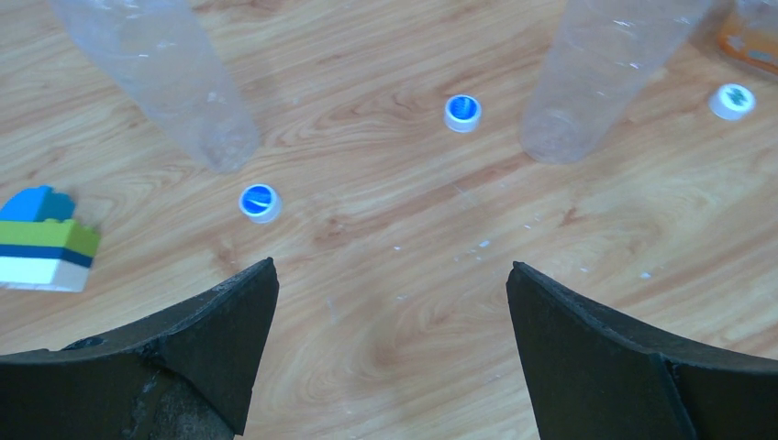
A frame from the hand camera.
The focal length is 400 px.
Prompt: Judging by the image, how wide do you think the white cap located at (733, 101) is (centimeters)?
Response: 3.4 cm

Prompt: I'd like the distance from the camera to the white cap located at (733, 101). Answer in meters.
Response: 0.344 m

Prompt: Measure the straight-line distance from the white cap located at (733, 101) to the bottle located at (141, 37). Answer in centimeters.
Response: 45.3 cm

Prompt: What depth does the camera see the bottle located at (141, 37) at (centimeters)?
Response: 21.0 cm

